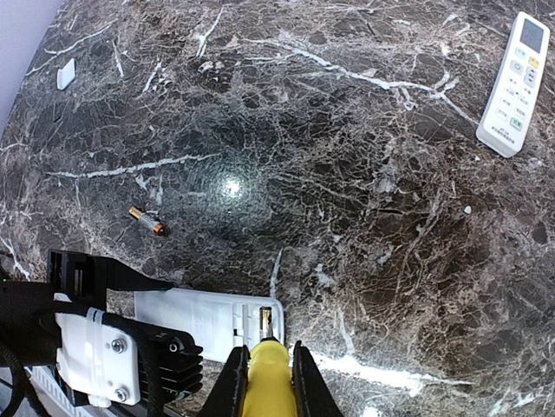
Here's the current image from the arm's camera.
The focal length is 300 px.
(1) Tell me how far into the scene the spot at pixel column 348, row 62 sits, measured from the camera. Measure in meters. No need to be exact. Return JSON.
Solution: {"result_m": 0.22}
(2) Please report how much more distance separates the camera from the spot at pixel column 404, row 382 than from the spot at pixel column 67, row 253. Measure in meters. No need to be exact. Return JSON.
Solution: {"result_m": 0.03}
(3) Give the depth of the spot at pixel column 404, row 22 relative to the camera. Measure in meters. No need to be exact. Return JSON.
Solution: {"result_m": 0.21}
(4) Tell me how far into the scene the spot at pixel column 310, row 267 sits, measured from the camera. Measure in meters. No need to be exact. Return JSON.
Solution: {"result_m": 0.21}
(5) Say whether the spot at pixel column 42, row 82 is located less than 0.2 metres from the camera that shot this. Return JSON.
Solution: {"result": false}
(6) Measure the spot at pixel column 348, row 62 to the spot at pixel column 42, row 82, straight line. Measure in meters. No need to be exact. Return JSON.
Solution: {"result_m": 0.51}
